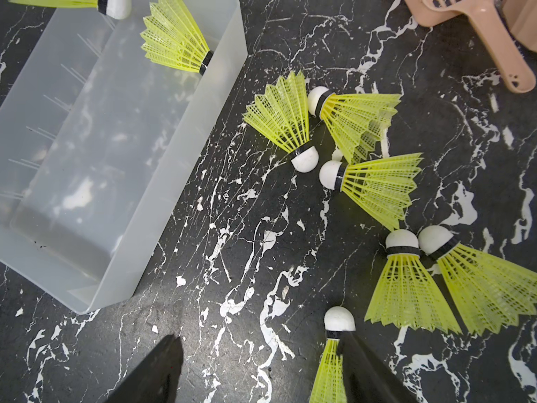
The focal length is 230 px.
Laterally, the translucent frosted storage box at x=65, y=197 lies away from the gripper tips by 22.3 cm left.
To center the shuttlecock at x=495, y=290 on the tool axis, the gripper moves 17.3 cm right and 3.8 cm down.
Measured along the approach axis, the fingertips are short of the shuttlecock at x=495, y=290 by 7.0 cm.
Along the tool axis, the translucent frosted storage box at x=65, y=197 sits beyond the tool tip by 18.0 cm.
